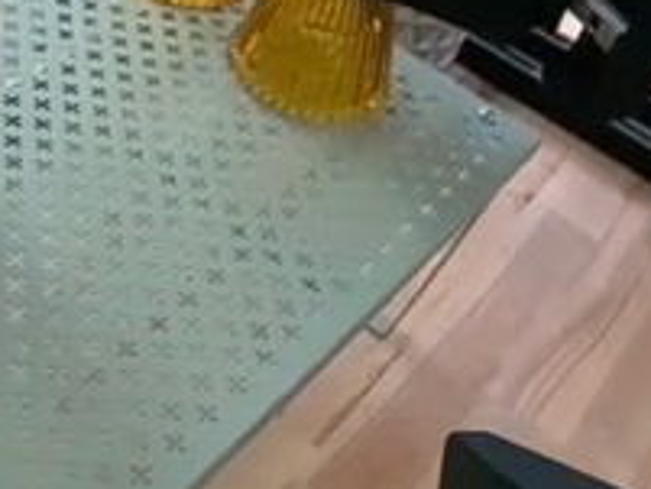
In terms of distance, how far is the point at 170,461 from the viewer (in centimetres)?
29.8

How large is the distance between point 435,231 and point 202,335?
0.117m

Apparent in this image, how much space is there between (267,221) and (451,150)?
0.105 metres

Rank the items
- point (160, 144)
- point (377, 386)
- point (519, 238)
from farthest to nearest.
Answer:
point (519, 238) → point (377, 386) → point (160, 144)

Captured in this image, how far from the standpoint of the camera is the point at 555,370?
600 millimetres

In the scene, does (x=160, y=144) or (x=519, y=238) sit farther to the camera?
(x=519, y=238)

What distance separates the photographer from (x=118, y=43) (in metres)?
0.428

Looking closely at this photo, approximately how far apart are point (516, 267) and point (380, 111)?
222mm

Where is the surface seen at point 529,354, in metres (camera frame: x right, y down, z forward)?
(0.105, 0.060, 0.601)

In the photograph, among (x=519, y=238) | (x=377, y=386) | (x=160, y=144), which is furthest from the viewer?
(x=519, y=238)

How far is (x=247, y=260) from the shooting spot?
368mm

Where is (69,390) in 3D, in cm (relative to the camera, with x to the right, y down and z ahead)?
(-7.5, 4.3, 30.1)

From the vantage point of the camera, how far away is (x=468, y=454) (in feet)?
0.351

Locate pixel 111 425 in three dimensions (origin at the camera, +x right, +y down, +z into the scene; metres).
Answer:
(-0.062, 0.053, 0.298)

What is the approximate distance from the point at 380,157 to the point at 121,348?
157 mm

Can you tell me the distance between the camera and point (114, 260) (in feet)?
1.131

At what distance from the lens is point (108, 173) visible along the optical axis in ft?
1.228

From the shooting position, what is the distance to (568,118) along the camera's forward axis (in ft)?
2.530

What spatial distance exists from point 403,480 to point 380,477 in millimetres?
11

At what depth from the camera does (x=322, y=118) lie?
0.440 metres

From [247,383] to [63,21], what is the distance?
7.41 inches
